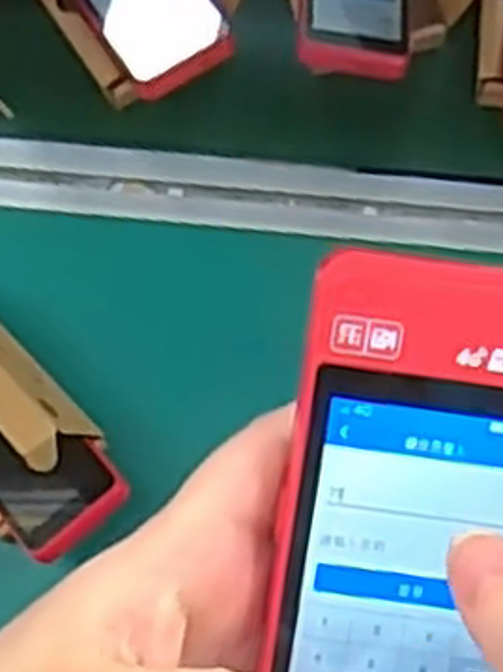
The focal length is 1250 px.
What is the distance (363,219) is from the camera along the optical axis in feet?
2.479

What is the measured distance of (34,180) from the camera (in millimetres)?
749

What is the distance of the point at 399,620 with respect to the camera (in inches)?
11.23

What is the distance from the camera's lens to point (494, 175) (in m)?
0.756

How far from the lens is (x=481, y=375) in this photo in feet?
0.900

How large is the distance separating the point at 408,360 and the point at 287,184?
19.20 inches

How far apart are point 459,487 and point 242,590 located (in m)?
0.067

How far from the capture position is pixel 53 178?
2.460ft

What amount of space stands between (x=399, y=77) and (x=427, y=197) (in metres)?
0.072

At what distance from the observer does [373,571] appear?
0.930 ft

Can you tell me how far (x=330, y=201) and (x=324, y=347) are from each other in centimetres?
48.8

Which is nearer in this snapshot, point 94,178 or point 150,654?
point 150,654

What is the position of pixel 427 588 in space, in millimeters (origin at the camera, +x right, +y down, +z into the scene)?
(40, 58, 283)

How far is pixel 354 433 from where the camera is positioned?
27.8 cm

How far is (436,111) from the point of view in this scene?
2.489ft

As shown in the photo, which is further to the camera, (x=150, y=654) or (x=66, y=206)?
(x=66, y=206)

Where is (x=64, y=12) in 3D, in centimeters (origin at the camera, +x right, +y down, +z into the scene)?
(-11.3, -19.5, 76.5)

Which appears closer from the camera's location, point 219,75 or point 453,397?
point 453,397

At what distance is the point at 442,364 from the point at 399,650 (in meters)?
0.068

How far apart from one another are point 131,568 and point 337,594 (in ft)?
0.156

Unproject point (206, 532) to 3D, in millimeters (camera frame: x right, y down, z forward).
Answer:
(-10, 45, 283)
